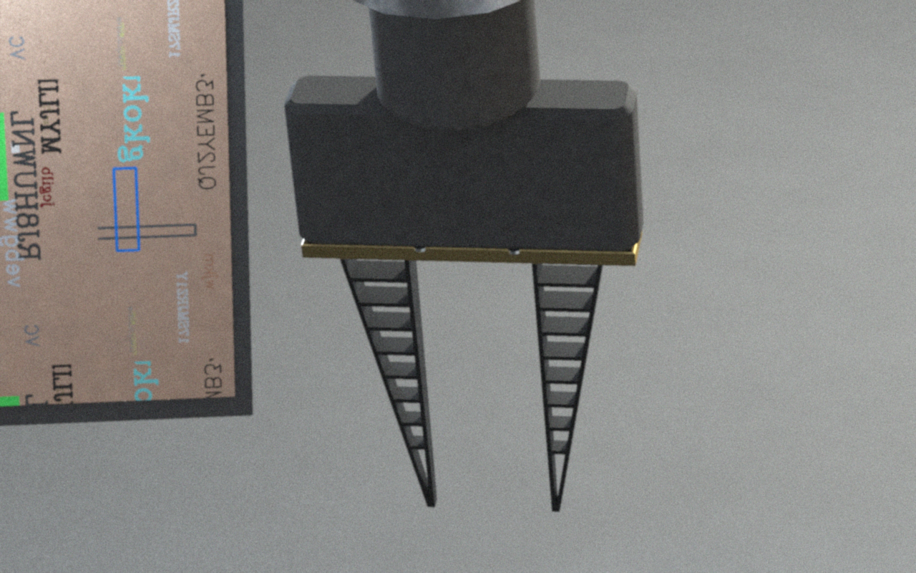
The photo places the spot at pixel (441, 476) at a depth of 2.06 m.
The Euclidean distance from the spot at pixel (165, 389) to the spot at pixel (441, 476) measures 0.27 m.
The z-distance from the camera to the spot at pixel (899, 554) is 1.98 m.
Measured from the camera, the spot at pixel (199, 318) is 1.82 m away.
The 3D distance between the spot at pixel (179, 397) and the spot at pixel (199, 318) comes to 0.04 m.
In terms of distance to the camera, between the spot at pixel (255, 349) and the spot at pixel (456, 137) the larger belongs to the spot at pixel (255, 349).
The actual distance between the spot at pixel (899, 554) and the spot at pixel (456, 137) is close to 0.78 m.
